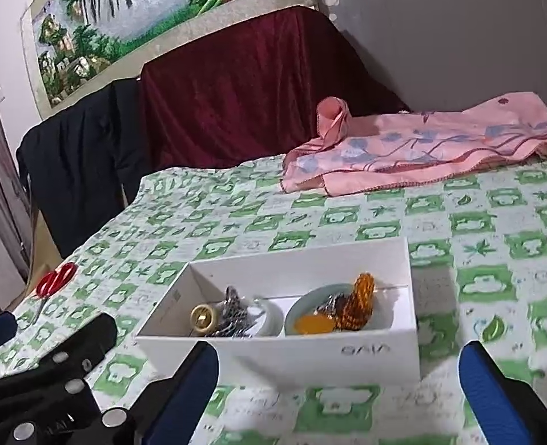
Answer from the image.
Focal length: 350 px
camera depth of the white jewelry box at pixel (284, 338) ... 7 in
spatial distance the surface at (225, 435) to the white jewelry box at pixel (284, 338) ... 3 in
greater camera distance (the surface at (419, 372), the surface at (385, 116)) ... the surface at (385, 116)
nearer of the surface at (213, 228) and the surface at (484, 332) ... the surface at (484, 332)
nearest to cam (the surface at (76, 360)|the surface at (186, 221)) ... the surface at (76, 360)
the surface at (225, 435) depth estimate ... 7 in
